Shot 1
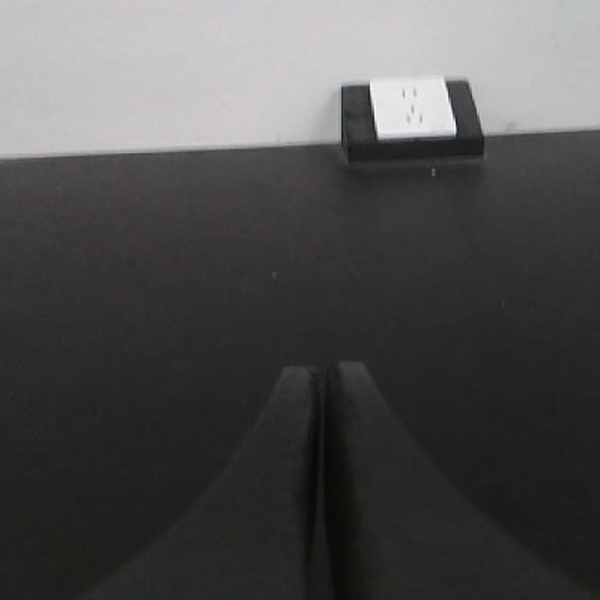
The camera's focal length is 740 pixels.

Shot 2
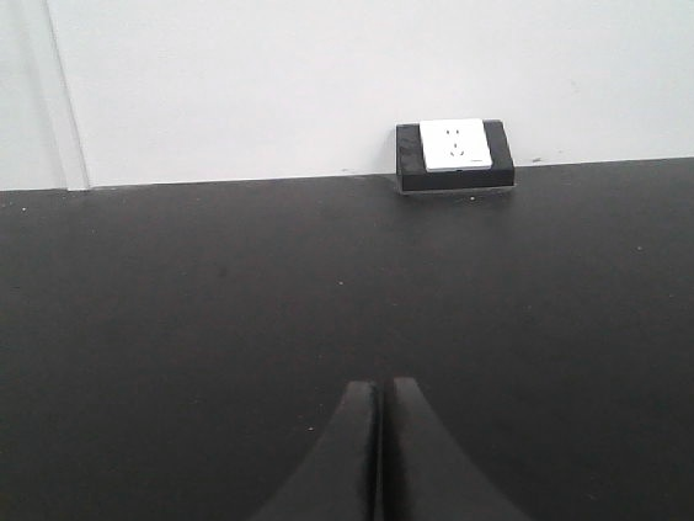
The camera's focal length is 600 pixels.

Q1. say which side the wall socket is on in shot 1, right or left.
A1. right

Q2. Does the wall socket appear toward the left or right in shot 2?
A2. right

